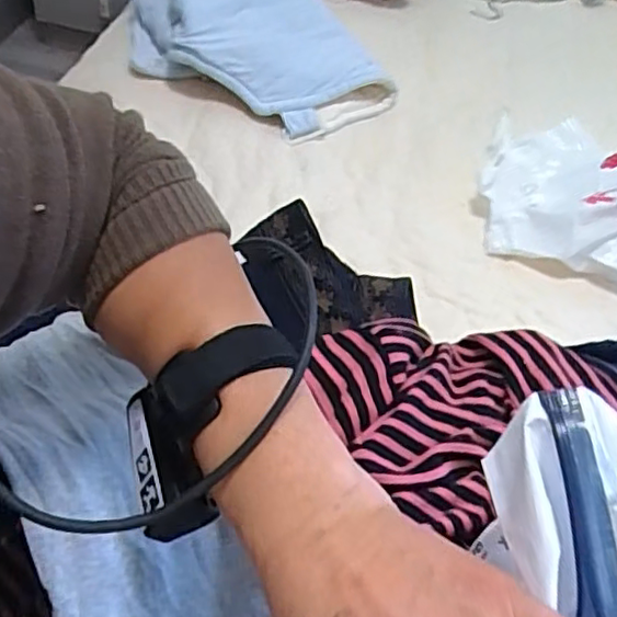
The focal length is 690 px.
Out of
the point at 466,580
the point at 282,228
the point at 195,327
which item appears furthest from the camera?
the point at 282,228

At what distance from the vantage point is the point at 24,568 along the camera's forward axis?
0.480 meters

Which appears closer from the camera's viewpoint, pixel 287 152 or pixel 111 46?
pixel 287 152

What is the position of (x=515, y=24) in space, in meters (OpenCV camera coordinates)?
(0.370, -0.506, 1.197)

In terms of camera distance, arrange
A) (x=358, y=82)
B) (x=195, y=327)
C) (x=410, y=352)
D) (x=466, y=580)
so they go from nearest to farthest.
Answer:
(x=466, y=580)
(x=195, y=327)
(x=410, y=352)
(x=358, y=82)

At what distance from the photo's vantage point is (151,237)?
12.41 inches

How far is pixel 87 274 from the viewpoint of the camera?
1.064ft

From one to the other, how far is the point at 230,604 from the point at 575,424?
23.9 centimetres

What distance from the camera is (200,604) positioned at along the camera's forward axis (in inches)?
15.98

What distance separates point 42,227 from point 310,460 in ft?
0.477

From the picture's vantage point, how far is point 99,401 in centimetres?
47.5

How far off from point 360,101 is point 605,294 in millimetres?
431

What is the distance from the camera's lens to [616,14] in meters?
1.282

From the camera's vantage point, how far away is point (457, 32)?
116.2 centimetres

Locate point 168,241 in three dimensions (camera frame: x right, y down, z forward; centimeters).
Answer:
(-6.6, -3.1, 31.9)

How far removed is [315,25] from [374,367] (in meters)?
0.657

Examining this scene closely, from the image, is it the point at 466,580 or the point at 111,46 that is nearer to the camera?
the point at 466,580

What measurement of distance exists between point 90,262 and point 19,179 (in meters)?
0.071

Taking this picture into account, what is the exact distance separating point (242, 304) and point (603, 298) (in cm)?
62.2

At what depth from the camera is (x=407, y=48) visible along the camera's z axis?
1.105 m

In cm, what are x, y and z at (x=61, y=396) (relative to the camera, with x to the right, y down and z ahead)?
(-17.2, 6.0, 48.1)

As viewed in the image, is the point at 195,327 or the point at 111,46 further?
the point at 111,46

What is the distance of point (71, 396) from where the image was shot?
1.579 ft
